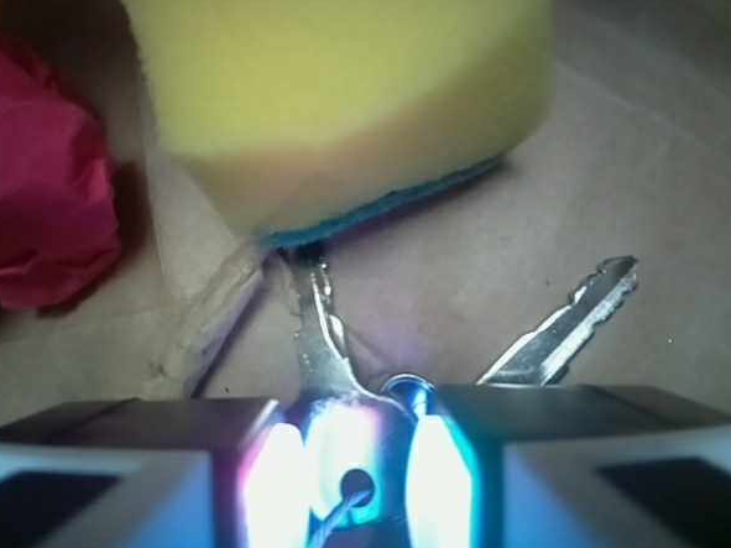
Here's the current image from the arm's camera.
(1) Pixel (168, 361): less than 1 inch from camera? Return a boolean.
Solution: False
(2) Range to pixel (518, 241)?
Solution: 2.8 inches from the camera.
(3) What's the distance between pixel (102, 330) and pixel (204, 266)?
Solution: Close to 0.9 inches.
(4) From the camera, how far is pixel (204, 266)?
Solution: Roughly 2.8 inches from the viewpoint.
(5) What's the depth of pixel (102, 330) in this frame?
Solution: Roughly 2.7 inches.
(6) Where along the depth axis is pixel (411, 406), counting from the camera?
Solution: Maybe 2.7 inches.
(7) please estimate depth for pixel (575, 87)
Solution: Somewhere near 2.8 inches.
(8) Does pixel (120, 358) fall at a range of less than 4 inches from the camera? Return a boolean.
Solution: True
